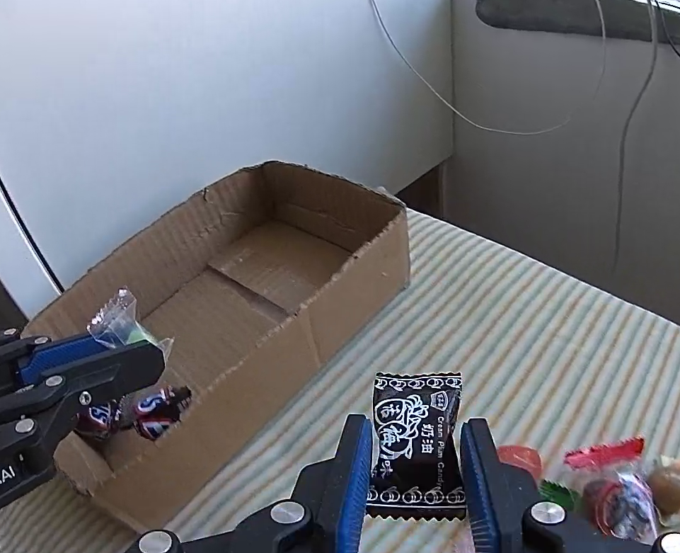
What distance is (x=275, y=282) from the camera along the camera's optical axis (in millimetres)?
327

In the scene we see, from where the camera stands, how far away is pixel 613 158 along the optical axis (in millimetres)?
501

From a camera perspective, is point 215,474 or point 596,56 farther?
point 596,56

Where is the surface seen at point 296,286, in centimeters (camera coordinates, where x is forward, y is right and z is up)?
(32.0, -3.2, -0.7)

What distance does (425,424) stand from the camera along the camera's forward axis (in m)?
0.114

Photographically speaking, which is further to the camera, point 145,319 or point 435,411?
point 145,319

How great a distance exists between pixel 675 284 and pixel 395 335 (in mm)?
508

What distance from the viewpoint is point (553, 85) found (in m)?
0.515

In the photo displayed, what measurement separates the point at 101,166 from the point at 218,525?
29.5cm

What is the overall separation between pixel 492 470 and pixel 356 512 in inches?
1.22

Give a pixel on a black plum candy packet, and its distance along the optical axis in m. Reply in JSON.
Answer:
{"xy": [416, 440], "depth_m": 0.112}

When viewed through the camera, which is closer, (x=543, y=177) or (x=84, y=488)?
(x=84, y=488)

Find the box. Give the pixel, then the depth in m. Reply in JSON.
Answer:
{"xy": [239, 312], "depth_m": 0.315}

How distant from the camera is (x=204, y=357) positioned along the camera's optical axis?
11.29 inches

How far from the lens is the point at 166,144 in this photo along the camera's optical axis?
369mm

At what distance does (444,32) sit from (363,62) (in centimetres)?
18.0

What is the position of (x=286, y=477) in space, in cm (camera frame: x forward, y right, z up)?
(21.7, -3.2, -10.7)

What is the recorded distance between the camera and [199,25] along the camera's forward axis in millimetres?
337

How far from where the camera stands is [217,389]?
0.194 metres
